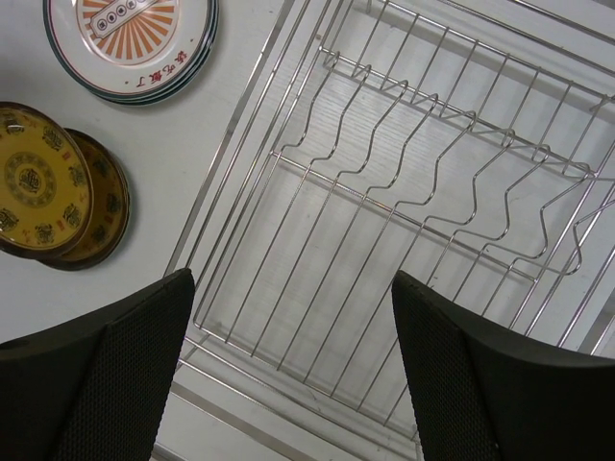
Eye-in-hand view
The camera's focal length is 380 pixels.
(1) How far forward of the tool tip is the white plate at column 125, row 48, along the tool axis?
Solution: 31.0 centimeters
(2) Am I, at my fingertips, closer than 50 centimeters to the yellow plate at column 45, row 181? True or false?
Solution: true
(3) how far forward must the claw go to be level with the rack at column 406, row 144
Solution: 22.3 centimeters
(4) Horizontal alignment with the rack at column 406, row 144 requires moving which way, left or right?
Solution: right
